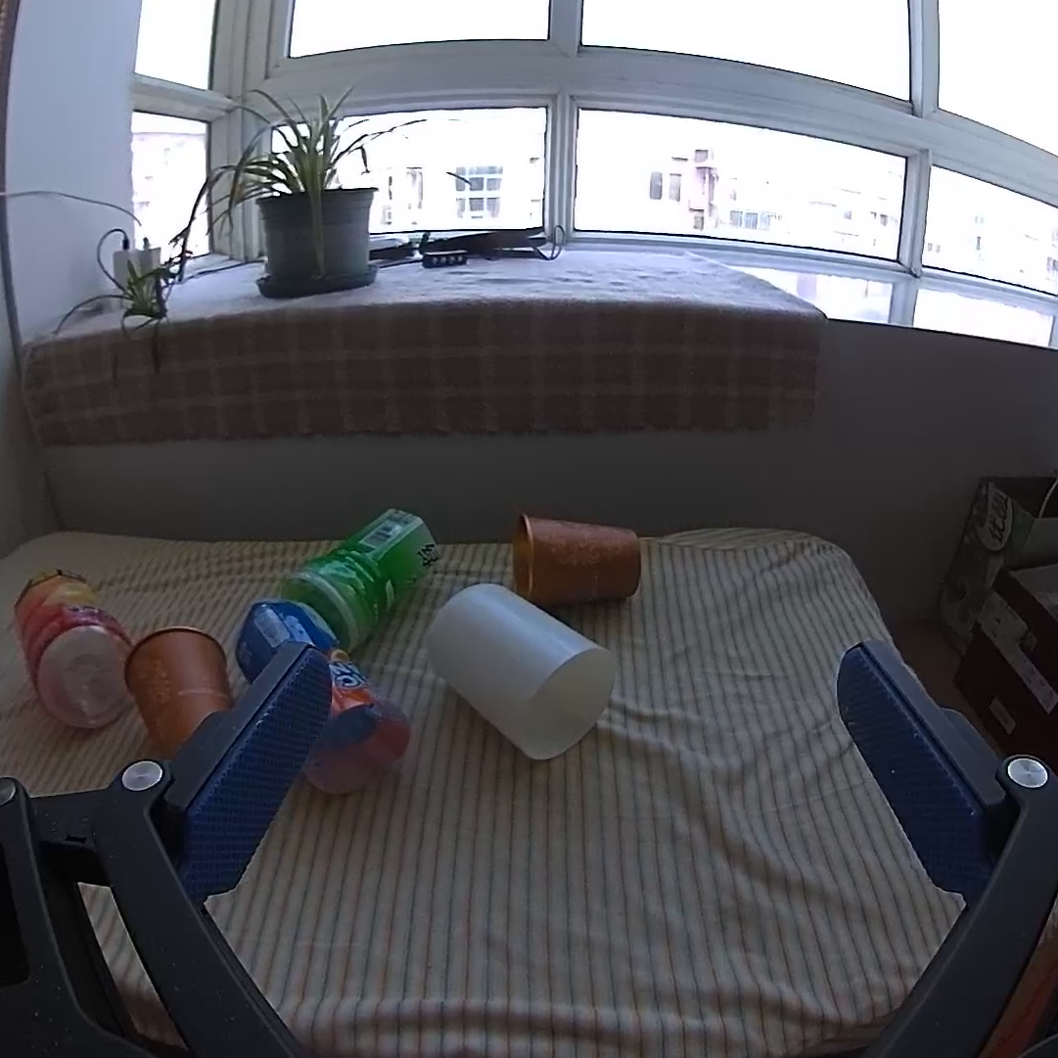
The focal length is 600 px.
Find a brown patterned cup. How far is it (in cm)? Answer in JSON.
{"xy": [578, 558], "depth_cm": 41.1}
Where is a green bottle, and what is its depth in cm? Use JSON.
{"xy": [363, 574], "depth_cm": 37.3}
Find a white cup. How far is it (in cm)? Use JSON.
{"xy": [520, 669], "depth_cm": 29.3}
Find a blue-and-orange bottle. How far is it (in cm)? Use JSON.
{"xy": [366, 727], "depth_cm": 27.1}
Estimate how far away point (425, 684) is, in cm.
36.0
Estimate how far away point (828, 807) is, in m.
0.27
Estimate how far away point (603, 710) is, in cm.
33.4
